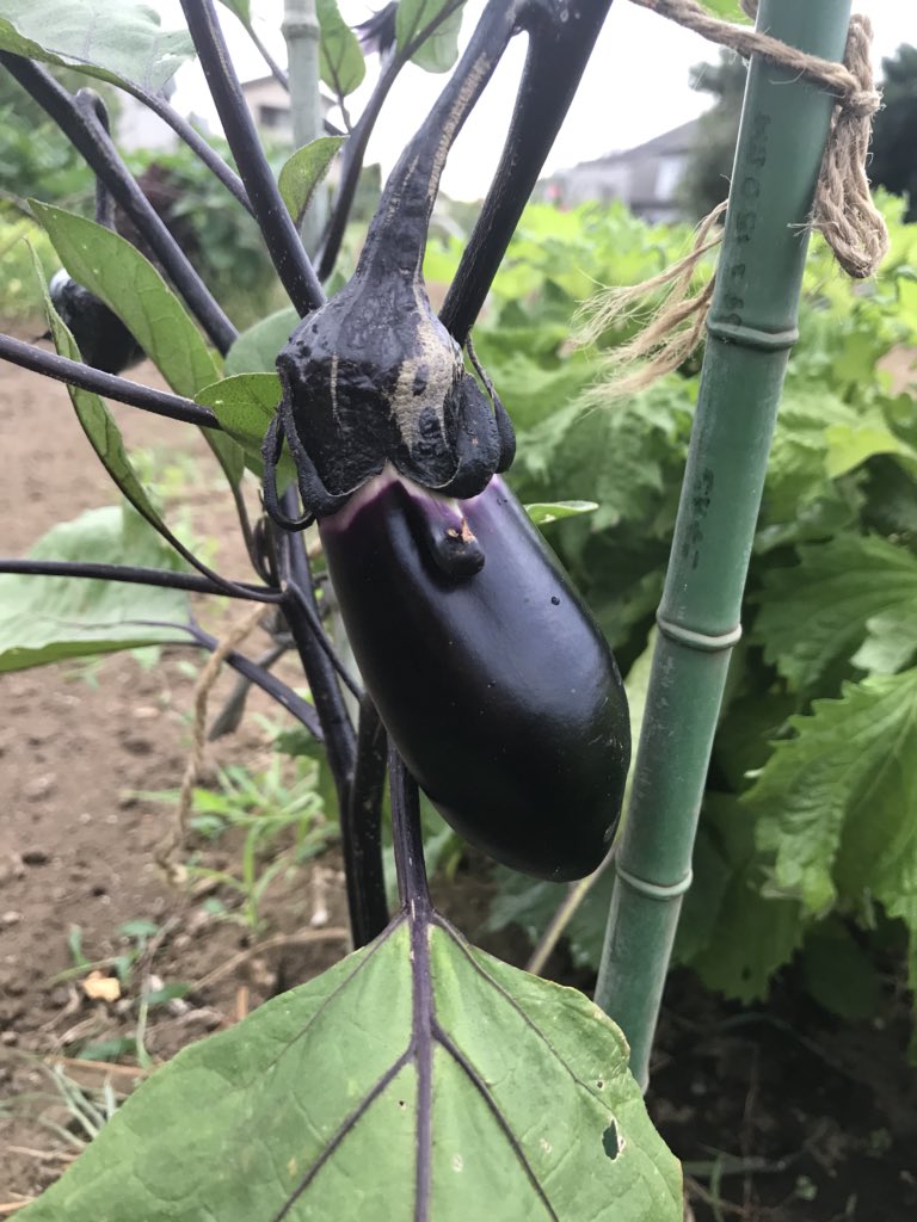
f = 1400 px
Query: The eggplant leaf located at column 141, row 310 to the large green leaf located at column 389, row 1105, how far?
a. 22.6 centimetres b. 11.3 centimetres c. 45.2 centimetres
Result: a. 22.6 centimetres
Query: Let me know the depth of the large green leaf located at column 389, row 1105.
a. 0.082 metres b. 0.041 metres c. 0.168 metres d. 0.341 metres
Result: d. 0.341 metres
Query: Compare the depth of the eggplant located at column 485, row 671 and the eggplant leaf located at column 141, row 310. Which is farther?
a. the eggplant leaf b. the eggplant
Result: a. the eggplant leaf
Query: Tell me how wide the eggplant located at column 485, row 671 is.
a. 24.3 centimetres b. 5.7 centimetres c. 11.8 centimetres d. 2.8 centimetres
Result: b. 5.7 centimetres
